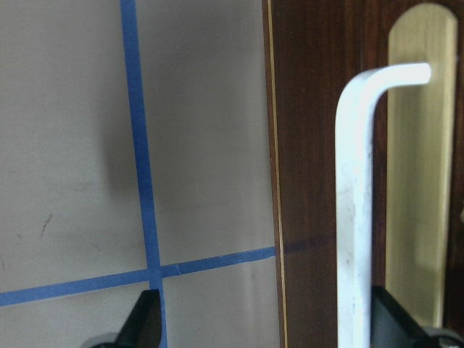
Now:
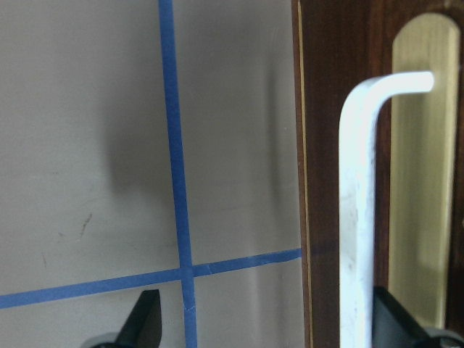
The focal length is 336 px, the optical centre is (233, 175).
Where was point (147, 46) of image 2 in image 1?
[108, 38]
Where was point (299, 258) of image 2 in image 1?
[273, 257]
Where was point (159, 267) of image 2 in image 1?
[126, 268]
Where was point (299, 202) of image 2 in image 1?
[271, 200]
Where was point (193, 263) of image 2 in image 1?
[162, 263]
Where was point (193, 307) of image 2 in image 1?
[162, 309]
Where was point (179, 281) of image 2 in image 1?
[147, 282]
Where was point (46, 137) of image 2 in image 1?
[0, 134]
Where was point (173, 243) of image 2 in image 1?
[140, 243]
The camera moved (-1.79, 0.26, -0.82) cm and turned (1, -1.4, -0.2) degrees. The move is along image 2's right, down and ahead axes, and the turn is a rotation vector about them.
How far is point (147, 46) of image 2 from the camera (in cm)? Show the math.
Match in image 1: (108, 38)
Lens distortion: small
Without the rotation = (108, 38) rotated by (-1, 1.4, 0.2) degrees = (119, 46)
Disparity in x = 119 - 147 = -28 px
Pixels from centre = 119 - 233 = -114 px
Depth = (focal length * move right - pixels from centre * move ahead) / disparity = (336 * (-1.79) - (-114) * (-0.82)) / (-28) = (-601.44 - 93.48) / (-28) = -694.92 / (-28) = 24.8 cm
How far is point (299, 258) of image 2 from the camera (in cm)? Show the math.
Match in image 1: (273, 257)
Lens distortion: small
Without the rotation = (273, 257) rotated by (-1, 1.4, 0.2) degrees = (281, 264)
Disparity in x = 281 - 299 = -18 px
Pixels from centre = 281 - 233 = 48 px
Depth = (focal length * move right - pixels from centre * move ahead) / disparity = (336 * (-1.79) - 48 * (-0.82)) / (-18) = (-601.44 - (-39.36)) / (-18) = -562.08 / (-18) = 31.2 cm
